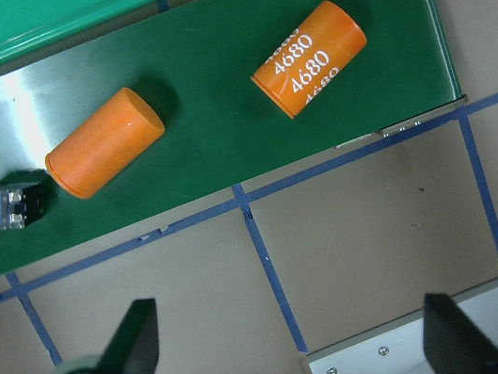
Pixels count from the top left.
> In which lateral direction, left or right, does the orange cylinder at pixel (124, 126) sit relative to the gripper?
left
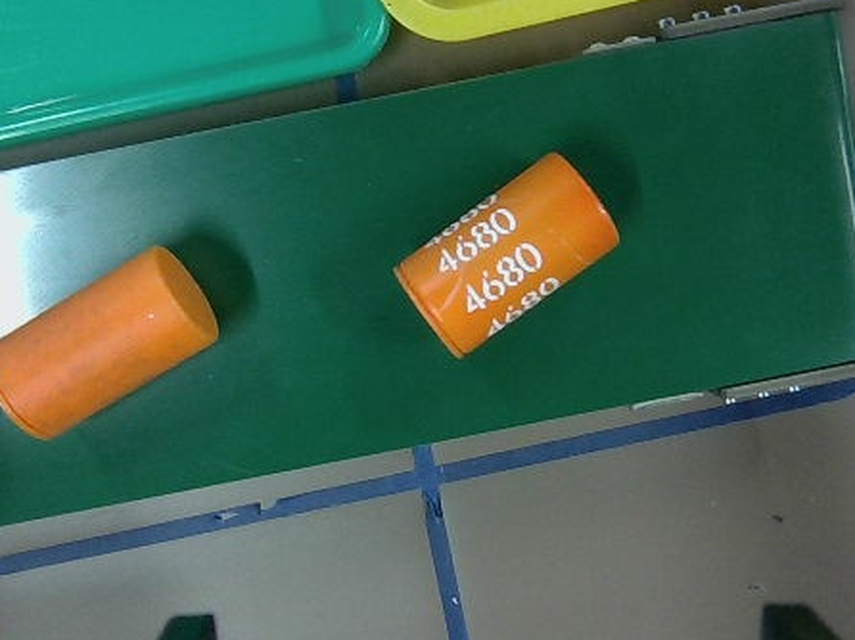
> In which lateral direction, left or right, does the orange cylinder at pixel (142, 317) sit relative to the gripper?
left
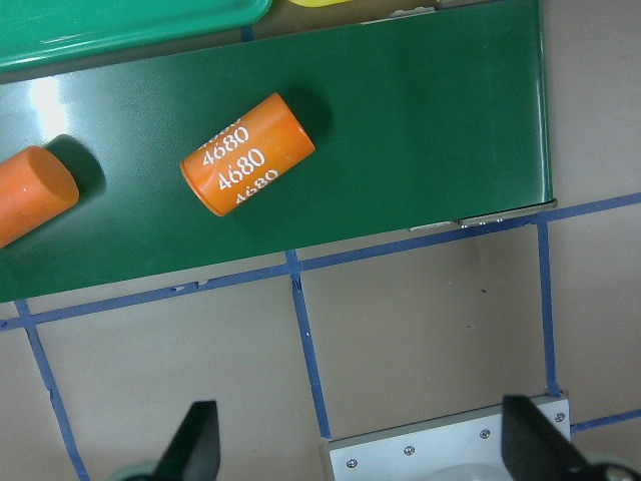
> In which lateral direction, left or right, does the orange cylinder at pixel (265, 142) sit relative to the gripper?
left
